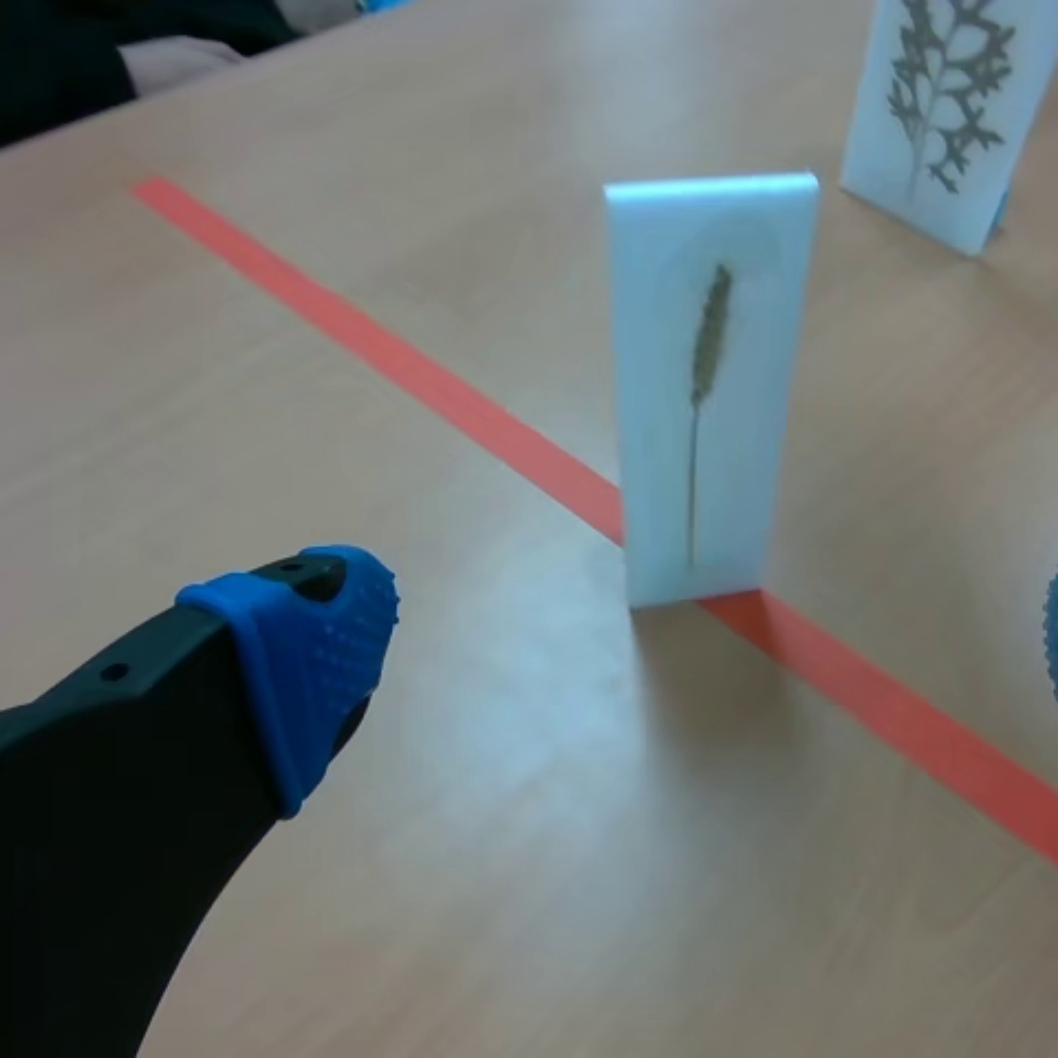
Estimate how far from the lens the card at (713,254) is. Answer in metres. I'd estimate 0.204m.
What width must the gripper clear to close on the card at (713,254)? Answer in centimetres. It measures about 4.7cm.
